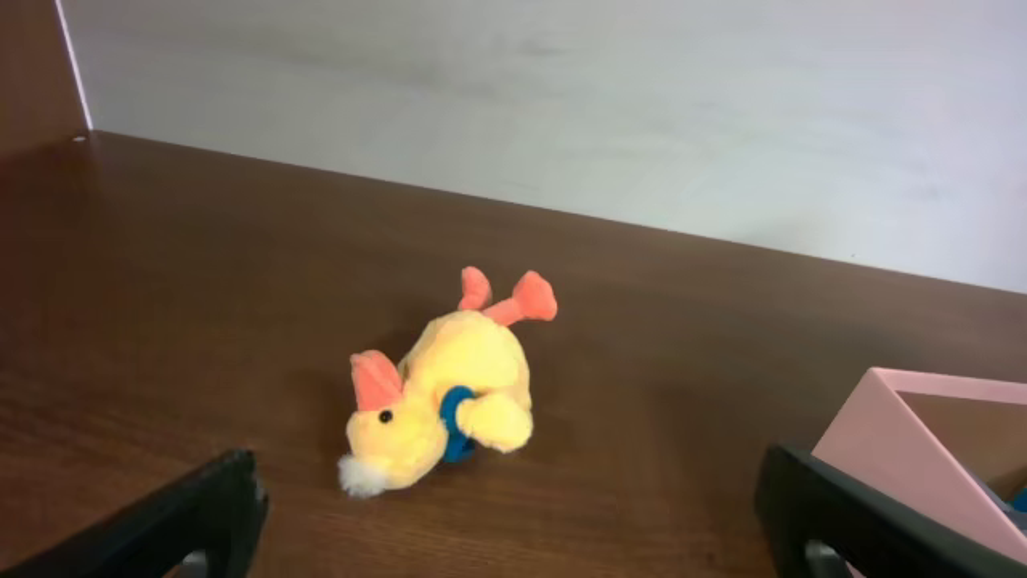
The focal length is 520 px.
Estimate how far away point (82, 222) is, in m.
0.439
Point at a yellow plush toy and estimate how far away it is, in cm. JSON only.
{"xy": [443, 402], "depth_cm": 26.6}
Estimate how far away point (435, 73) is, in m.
0.550
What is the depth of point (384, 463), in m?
0.247
